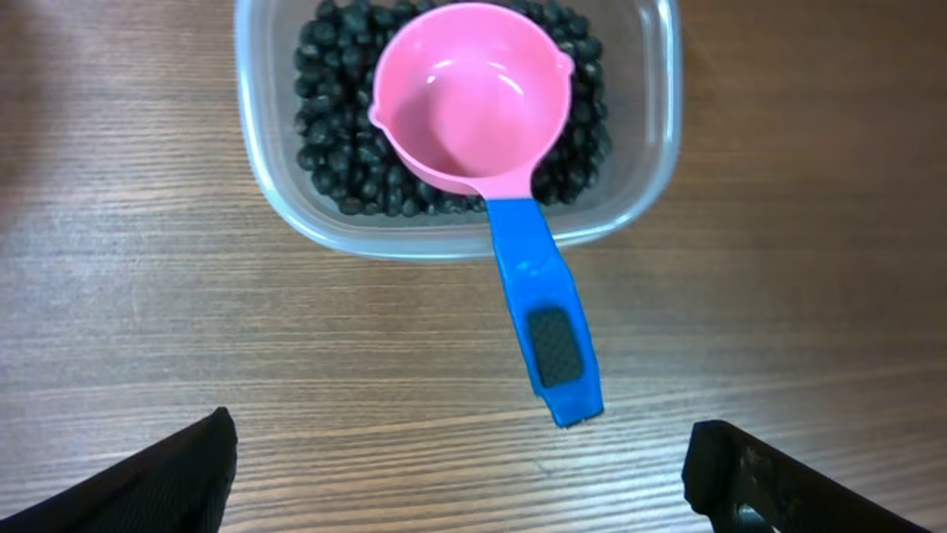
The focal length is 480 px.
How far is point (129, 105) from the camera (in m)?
0.219
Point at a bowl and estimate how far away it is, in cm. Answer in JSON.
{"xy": [637, 24], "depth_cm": 18.8}
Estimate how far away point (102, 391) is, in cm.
23.3
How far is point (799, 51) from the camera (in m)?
0.269
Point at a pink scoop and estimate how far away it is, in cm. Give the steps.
Position in the image: (475, 68)
Edges: (382, 55), (556, 138)
Apparent size = √((556 − 382)² + (138 − 55)²) = 193 px
Real size ≈ 7.3 cm
Depth = focal length × real size / apparent size = 480 × 7.3 / 193 = 18.2 cm
